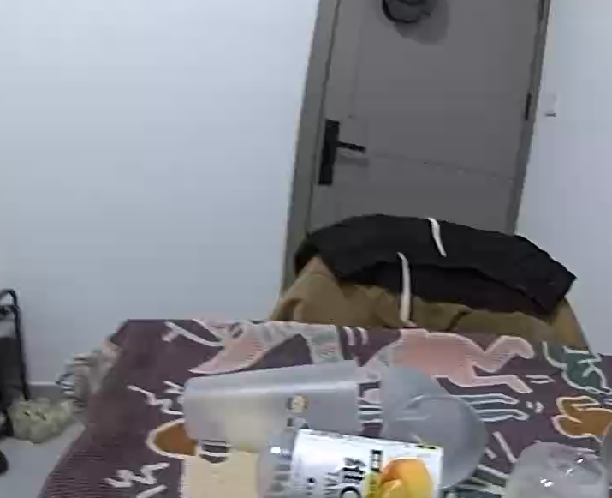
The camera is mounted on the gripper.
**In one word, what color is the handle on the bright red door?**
Black; the door is actually gray.

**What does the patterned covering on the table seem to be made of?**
Woven fabric

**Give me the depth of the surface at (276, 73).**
roughly 1.81 meters

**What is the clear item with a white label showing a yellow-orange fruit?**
It is a clear plastic bottle lying on its side.

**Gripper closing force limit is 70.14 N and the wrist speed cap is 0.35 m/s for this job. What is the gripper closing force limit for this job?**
The gripper closing force limit is 70.14 N.

